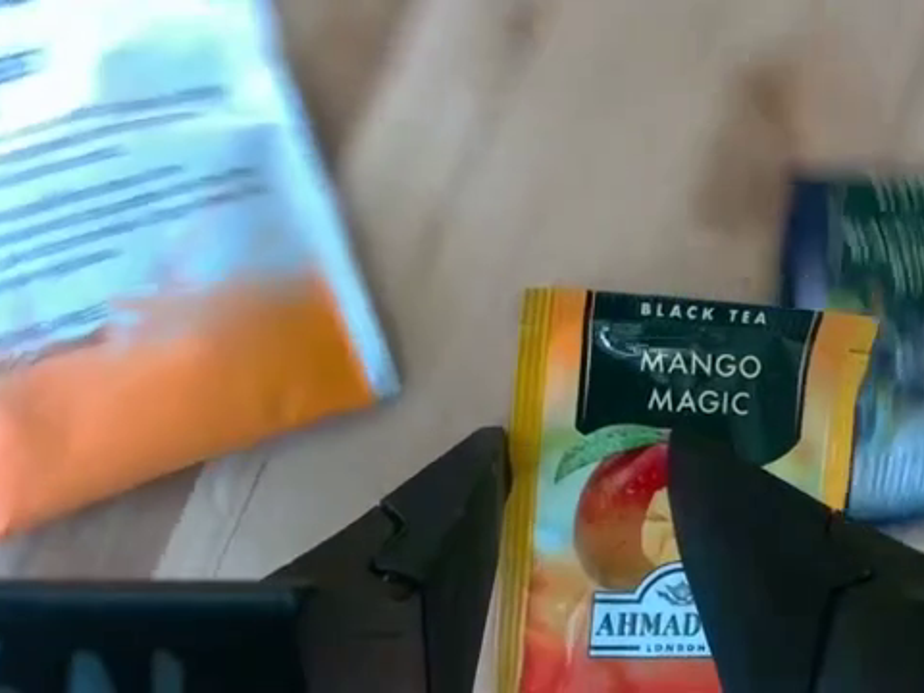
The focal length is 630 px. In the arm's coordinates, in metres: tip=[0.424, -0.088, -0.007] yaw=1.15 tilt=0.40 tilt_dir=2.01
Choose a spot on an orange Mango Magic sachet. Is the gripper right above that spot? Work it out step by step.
Orange Mango Magic sachet: pixel (620, 520)
Where the gripper would land: (595, 459)
Offset right in the image ≈ 0.001 m
Offset up in the image ≈ -0.009 m
Image right, in the arm's axes = (cos(yaw), sin(yaw)) = (cos(1.15), sin(1.15)) = (0.408, 0.913)
Image up, in the arm's axes = (-sin(yaw), cos(yaw)) = (-0.913, 0.408)
Move = offset right × image right + offset up × image up = 0.001 × (0.408, 0.913) + (-0.009) × (-0.913, 0.408) = (0.009, -0.003) m
Target = tip + move = (0.424, -0.088) + (0.009, -0.003) = (0.433, -0.091) m
Distance to move = √(0.009² + (-0.003)²) = 0.009 m
Lined up (within 0.02 m)? 0.009 < 0.02, so yes
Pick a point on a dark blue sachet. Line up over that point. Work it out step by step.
Dark blue sachet: pixel (919, 347)
Where the gripper would land: (595, 459)
Offset right in the image ≈ 0.051 m
Offset up in the image ≈ 0.019 m
Image right, in the arm's axes = (cos(yaw), sin(yaw)) = (cos(1.15), sin(1.15)) = (0.408, 0.913)
Image up, in the arm's axes = (-sin(yaw), cos(yaw)) = (-0.913, 0.408)
Move = offset right × image right + offset up × image up = 0.051 × (0.408, 0.913) + 0.019 × (-0.913, 0.408) = (0.003, 0.054) m
Target = tip + move = (0.424, -0.088) + (0.003, 0.054) = (0.427, -0.034) m
Distance to move = √(0.003² + 0.054²) = 0.054 m
Lined up before moving (within 0.02 m)? 0.054 ≥ 0.02, so no
